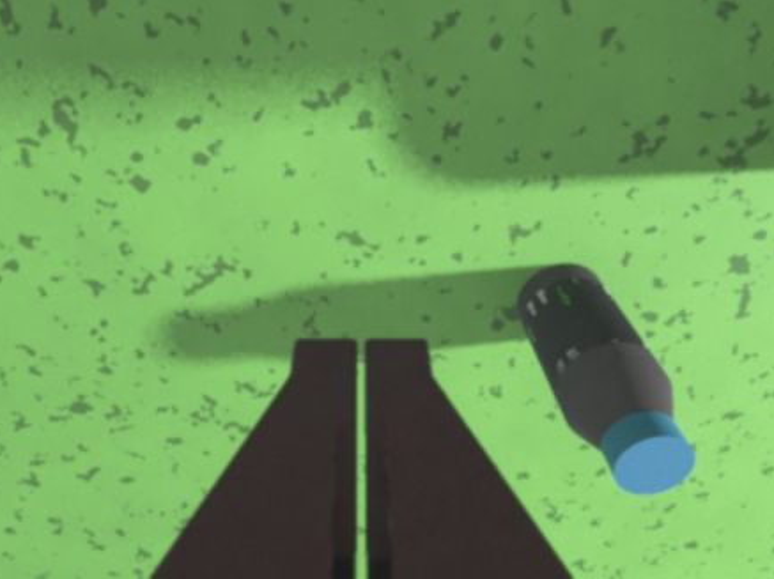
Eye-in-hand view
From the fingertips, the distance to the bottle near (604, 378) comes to 19.1 centimeters.
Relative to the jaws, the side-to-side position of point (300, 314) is 3.1 centimeters left.
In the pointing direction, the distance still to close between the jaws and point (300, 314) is 20.8 centimeters.
